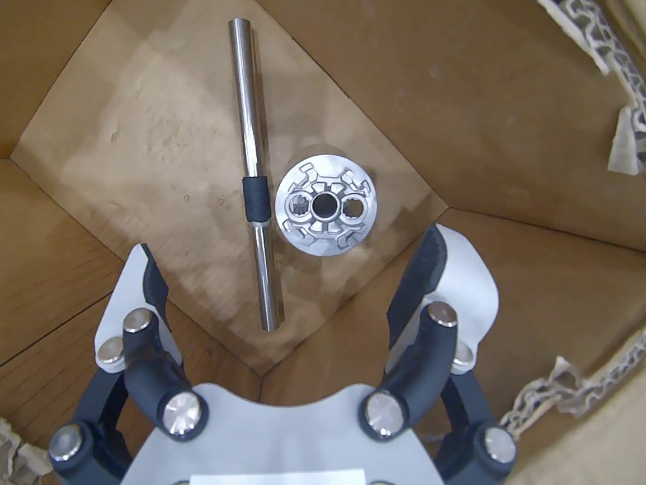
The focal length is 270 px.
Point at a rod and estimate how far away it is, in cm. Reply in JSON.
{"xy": [257, 205], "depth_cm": 19.5}
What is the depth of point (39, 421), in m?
0.120
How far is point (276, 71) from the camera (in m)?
0.193
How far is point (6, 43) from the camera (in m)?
0.145
